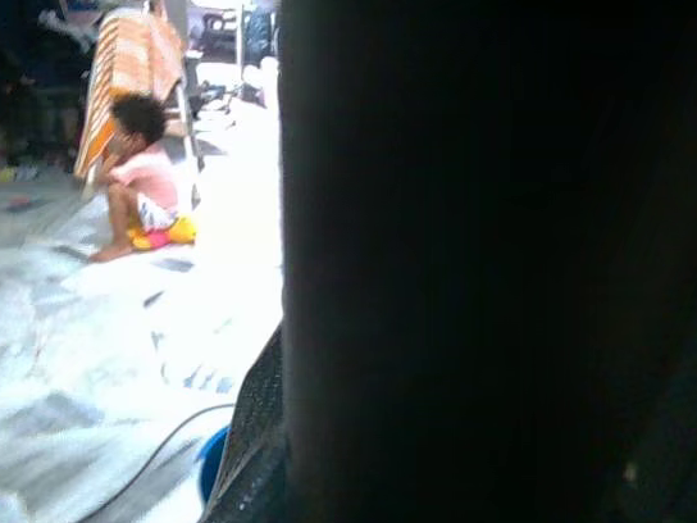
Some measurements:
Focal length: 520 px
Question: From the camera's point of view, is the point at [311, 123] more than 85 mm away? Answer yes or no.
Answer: no

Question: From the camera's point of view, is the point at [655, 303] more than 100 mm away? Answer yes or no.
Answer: no

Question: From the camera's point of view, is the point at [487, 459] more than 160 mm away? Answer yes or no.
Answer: no

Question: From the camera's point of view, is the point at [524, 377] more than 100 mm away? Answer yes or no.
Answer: no

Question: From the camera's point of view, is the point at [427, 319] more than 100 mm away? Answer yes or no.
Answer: no

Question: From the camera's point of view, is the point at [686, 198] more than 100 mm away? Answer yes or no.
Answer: no

